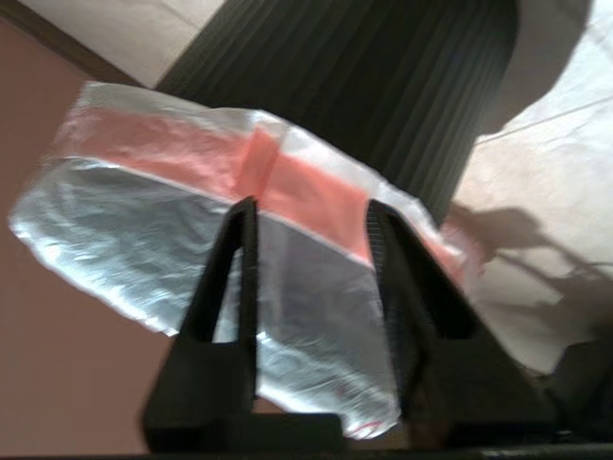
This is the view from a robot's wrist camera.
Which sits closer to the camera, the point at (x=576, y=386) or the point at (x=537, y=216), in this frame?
the point at (x=537, y=216)
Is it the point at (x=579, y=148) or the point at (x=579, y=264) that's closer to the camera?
the point at (x=579, y=148)
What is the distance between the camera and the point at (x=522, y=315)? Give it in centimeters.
83.8 centimeters
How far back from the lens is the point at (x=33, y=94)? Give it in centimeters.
69.4 centimeters
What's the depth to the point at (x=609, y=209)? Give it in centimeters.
41.7 centimeters
